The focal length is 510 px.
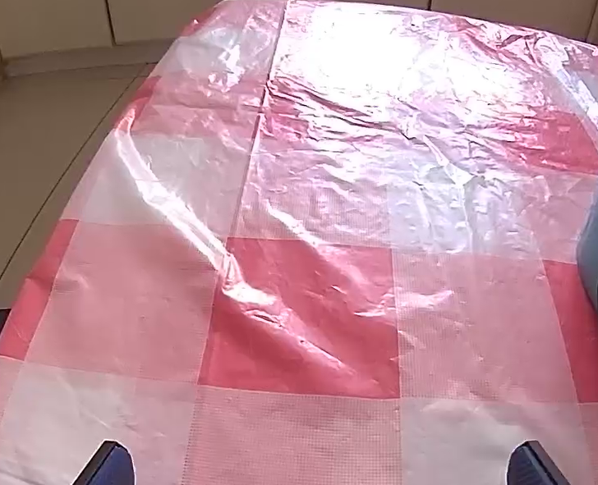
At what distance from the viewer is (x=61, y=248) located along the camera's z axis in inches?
6.39

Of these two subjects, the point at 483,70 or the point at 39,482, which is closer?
the point at 39,482

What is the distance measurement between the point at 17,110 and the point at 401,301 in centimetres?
124.9

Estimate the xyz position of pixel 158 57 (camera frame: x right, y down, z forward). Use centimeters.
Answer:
(-34.9, -47.0, 117.9)

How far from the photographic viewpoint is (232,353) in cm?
13.7

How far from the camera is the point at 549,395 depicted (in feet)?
0.420

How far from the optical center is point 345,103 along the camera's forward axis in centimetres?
22.9

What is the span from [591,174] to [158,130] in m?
0.195

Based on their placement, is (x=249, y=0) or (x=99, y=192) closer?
(x=99, y=192)

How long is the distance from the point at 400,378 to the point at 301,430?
0.031m

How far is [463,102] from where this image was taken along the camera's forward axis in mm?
237

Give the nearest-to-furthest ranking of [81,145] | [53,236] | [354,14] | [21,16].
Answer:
[53,236]
[354,14]
[81,145]
[21,16]

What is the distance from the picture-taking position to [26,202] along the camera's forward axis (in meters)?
0.859

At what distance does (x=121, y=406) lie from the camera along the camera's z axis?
124 millimetres

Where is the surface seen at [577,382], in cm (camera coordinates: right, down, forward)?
(8.3, 4.0, 13.0)

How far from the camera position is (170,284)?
153 mm

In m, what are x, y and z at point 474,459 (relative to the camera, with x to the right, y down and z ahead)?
(0.045, 0.055, 0.115)

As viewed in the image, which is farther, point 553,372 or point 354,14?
point 354,14

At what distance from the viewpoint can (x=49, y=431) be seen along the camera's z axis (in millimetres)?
118

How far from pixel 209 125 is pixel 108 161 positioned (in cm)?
4.6

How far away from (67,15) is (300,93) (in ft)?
3.748

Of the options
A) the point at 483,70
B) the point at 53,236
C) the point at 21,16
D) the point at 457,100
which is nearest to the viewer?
the point at 53,236

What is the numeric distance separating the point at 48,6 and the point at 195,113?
1.156 m
